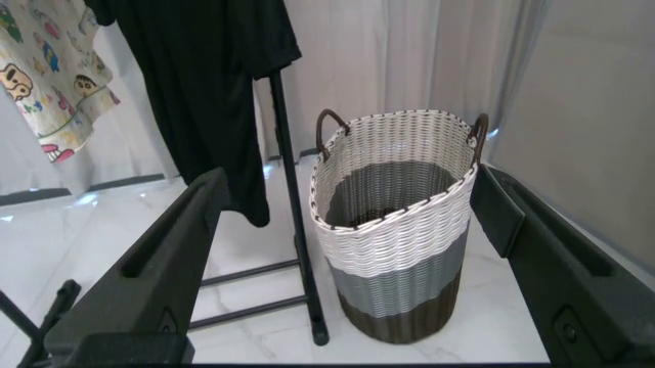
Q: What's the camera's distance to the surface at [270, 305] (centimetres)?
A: 92.7 centimetres
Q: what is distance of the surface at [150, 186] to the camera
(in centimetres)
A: 144.5 centimetres
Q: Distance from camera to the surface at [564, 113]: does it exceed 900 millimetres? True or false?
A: True
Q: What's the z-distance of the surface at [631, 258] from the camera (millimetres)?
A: 962 millimetres
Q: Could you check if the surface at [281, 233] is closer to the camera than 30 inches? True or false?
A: False
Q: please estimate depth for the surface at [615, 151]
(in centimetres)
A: 99.1 centimetres
